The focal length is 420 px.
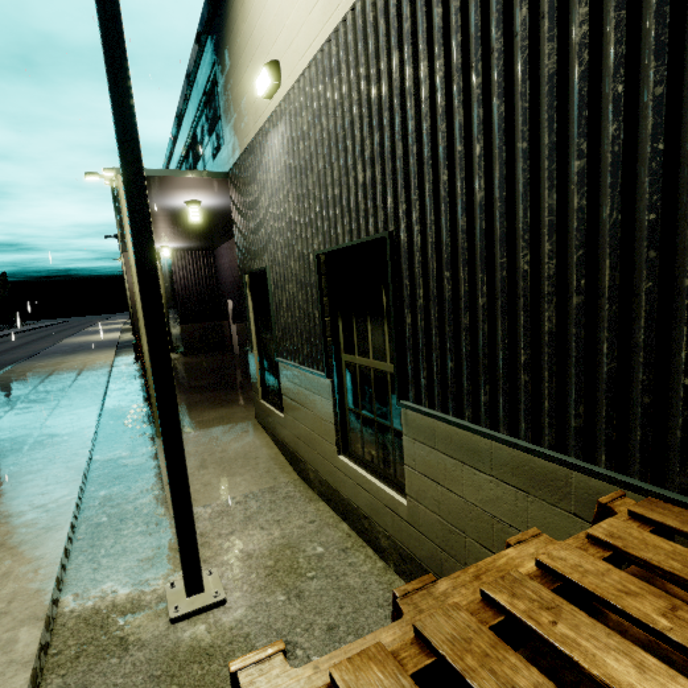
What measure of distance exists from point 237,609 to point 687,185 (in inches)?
181

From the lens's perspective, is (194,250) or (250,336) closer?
(250,336)

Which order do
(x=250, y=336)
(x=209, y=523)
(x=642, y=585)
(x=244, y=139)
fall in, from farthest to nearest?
(x=250, y=336) > (x=244, y=139) > (x=209, y=523) > (x=642, y=585)

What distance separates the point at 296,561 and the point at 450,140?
4366mm

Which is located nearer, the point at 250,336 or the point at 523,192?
the point at 523,192

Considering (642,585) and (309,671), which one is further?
(642,585)

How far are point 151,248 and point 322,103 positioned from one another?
2.36 m

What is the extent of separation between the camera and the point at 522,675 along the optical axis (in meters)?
1.10

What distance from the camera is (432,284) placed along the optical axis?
3.28 m

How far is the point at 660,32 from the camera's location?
1.82m

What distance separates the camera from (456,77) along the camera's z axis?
282 centimetres

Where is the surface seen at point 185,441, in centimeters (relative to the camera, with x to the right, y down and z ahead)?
(-305, 188, 794)

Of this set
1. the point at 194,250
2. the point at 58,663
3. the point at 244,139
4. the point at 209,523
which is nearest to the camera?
the point at 58,663

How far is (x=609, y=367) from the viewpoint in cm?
216

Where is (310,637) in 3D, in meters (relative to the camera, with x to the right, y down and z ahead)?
(-0.29, 2.57, 3.60)

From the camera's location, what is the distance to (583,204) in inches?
86.0

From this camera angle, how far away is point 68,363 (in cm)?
2208

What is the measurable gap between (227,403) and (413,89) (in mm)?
8648

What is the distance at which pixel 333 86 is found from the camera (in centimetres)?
424

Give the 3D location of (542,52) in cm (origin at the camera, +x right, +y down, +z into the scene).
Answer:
(102, -151, 228)

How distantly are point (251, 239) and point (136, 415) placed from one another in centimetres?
682

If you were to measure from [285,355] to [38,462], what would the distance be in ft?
17.5

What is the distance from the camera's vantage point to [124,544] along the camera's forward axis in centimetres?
518
